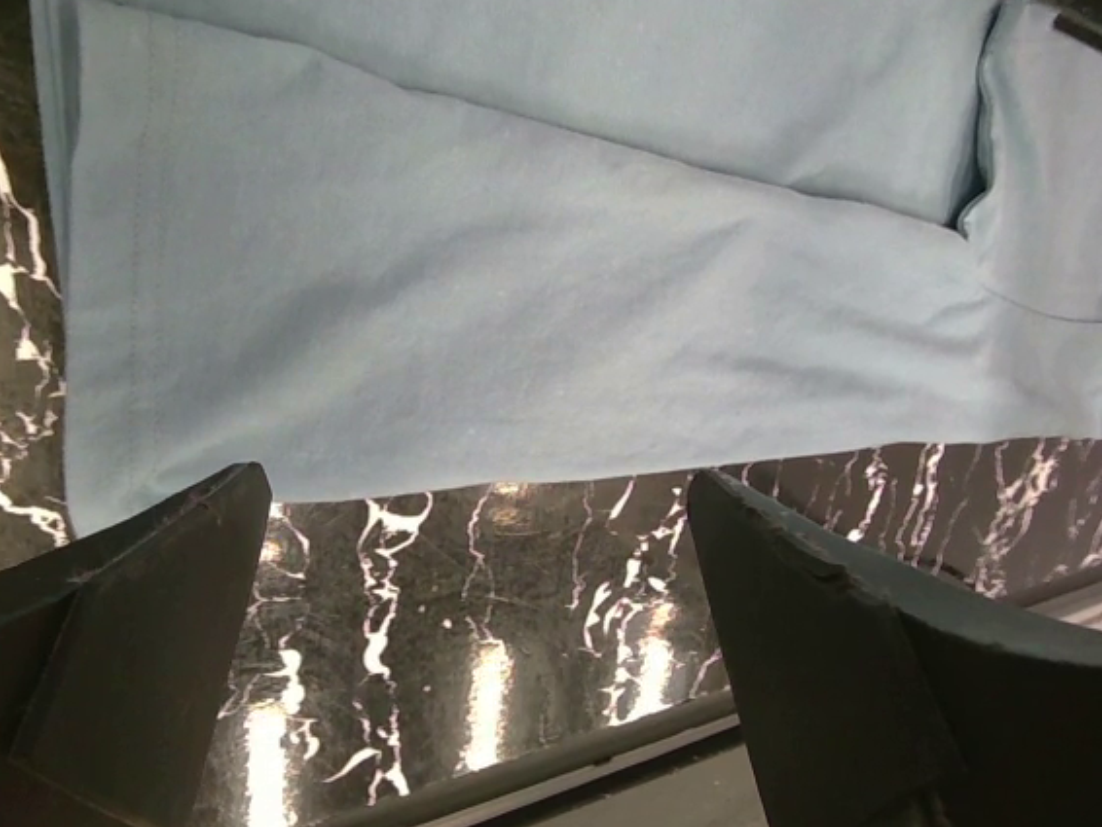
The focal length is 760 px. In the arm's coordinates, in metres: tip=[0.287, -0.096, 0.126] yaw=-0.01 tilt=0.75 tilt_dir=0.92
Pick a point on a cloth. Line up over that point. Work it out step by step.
Cloth: at (365, 287)
Where the gripper would land: (313, 357)
Offset right in the image ~ 0.019 m
Offset up in the image ~ 0.021 m
Image right, in the arm's axes = (cos(yaw), sin(yaw)) = (cos(-0.01), sin(-0.01)) = (1.000, -0.010)
Image up, in the arm's axes = (-sin(yaw), cos(yaw)) = (0.010, 1.000)
Move = offset right * image right + offset up * image up = 0.019 * (1.000, -0.010) + 0.021 * (0.010, 1.000) = (0.019, 0.021) m
Target = tip + move = (0.287, -0.096) + (0.019, 0.021) = (0.306, -0.075) m
Distance to move = sqrt(0.019**2 + 0.021**2) = 0.028 m
Lined up before moving (within 0.02 m)? 0.028 >= 0.02, so no
